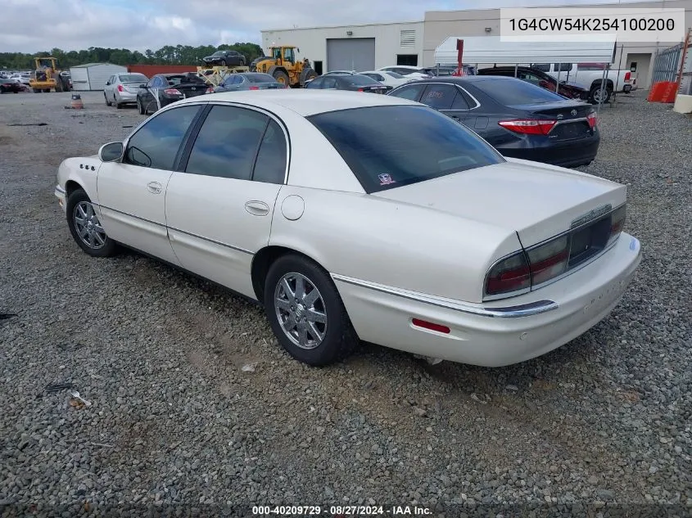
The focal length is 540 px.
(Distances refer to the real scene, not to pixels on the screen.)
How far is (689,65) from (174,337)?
67.5ft

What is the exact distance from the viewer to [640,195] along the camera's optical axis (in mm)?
7055

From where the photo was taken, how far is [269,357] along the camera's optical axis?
3359mm

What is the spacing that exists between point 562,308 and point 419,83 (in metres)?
6.11

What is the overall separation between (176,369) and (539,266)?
7.05 feet

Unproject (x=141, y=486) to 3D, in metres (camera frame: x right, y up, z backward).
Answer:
(-0.90, -1.00, -2.36)

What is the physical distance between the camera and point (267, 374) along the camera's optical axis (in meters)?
3.18

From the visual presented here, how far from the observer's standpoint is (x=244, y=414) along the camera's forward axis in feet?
9.25

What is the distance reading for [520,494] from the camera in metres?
2.27

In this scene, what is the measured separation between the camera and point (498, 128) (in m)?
6.57

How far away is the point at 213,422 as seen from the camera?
275cm

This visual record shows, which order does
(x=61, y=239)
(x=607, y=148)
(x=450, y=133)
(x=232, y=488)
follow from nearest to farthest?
(x=232, y=488)
(x=450, y=133)
(x=61, y=239)
(x=607, y=148)

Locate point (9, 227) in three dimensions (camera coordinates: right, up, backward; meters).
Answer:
(-3.87, 0.36, -6.17)

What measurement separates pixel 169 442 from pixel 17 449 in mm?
713

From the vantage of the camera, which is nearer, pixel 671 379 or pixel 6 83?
pixel 671 379

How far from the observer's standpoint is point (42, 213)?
6.81 meters

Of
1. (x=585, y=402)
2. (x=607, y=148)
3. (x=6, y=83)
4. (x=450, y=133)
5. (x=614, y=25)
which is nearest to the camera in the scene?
(x=585, y=402)

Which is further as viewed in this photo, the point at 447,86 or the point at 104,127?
the point at 104,127

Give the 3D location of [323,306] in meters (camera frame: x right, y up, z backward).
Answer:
(-0.12, -0.26, -2.97)

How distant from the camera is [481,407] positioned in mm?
2822

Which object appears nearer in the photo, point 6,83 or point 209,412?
point 209,412

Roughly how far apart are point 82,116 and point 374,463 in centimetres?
2097

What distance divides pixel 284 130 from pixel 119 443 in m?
1.94
